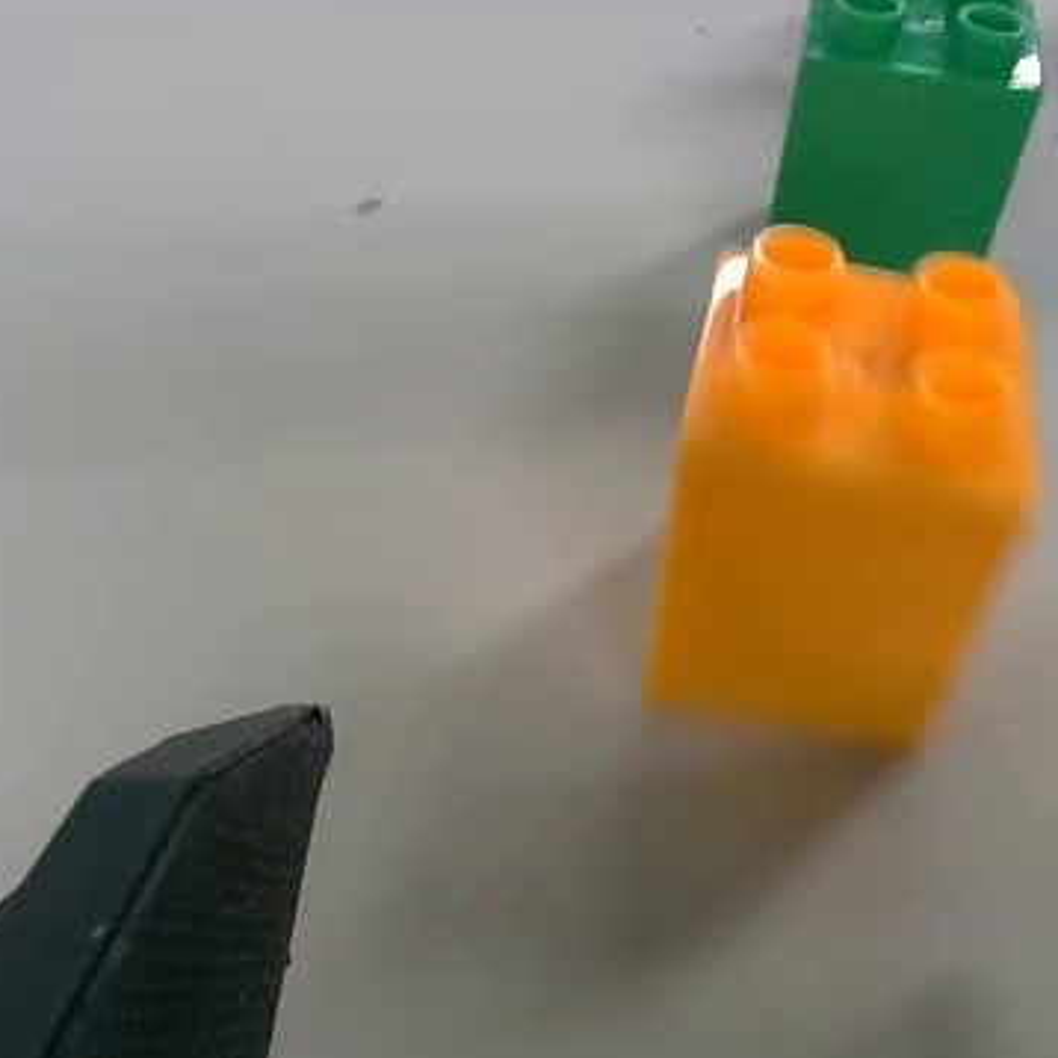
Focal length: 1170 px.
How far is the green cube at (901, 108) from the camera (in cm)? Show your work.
Real size ≈ 3.3 cm
Edge pixels: (792, 88), (1030, 133)
Size in the image = sqrt((1030 - 792)^2 + (133 - 88)^2) = 242 px
Depth = focal length * real size / size in the image = 1170 * 3.3 / 242 = 16.0 cm
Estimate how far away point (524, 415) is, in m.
0.156
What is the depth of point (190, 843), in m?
0.071
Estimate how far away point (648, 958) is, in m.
0.109
